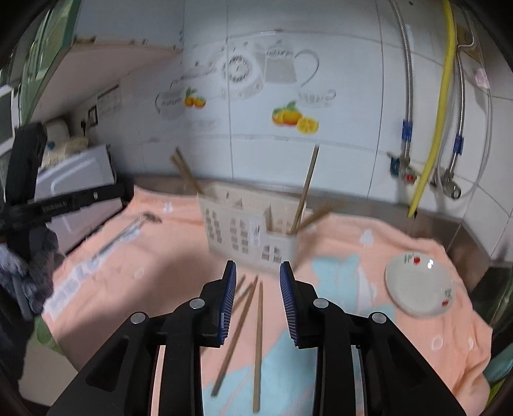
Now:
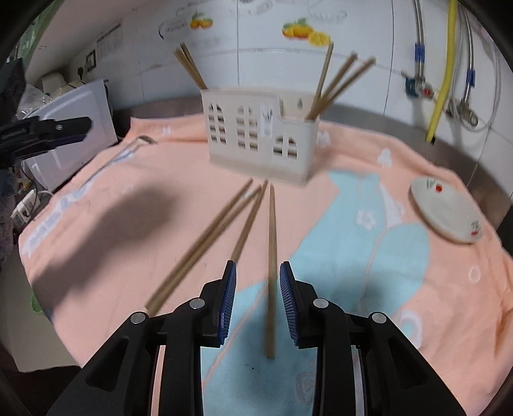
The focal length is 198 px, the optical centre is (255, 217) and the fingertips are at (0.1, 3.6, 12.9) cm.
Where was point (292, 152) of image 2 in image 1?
[277, 257]
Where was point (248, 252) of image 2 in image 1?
[241, 344]
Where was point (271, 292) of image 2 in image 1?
[257, 372]
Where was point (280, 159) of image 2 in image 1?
[267, 263]
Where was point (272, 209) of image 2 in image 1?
[260, 306]
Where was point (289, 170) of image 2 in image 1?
[275, 270]
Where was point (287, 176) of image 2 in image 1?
[274, 273]
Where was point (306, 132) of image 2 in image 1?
[289, 244]
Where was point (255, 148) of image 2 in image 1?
[246, 252]
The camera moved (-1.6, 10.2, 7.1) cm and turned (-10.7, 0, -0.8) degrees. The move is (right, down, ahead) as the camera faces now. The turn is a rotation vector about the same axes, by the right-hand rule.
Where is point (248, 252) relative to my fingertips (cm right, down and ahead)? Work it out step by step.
Same point in image 1: (241, 344)
Lens distortion: too large to triangulate
Depth by eye ≈ 21.6 cm
Right of the camera = (x − centre x) × depth ÷ focal length = (248 − 255) × 21.6 ÷ 198 = -0.8 cm
Down from the camera = (y − centre y) × depth ÷ focal length = (252 − 217) × 21.6 ÷ 198 = 3.8 cm
From the fingertips = (right, down, depth) − fingertips = (-0.8, 3.8, 21.6) − (0.1, 3.6, 12.9) = (-0.9, 0.2, 8.7) cm
Between the fingers? no
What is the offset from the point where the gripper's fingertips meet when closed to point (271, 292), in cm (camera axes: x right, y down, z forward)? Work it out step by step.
Same point in image 1: (257, 372)
Lens distortion: too large to triangulate
Depth by eye ≈ 18.0 cm
Right of the camera ≈ 1.5 cm
Down from the camera ≈ 7.2 cm
From the fingertips = (right, down, depth) − fingertips = (1.5, 7.2, 18.0) − (0.1, 3.6, 12.9) = (1.4, 3.6, 5.1) cm
Between the fingers? no
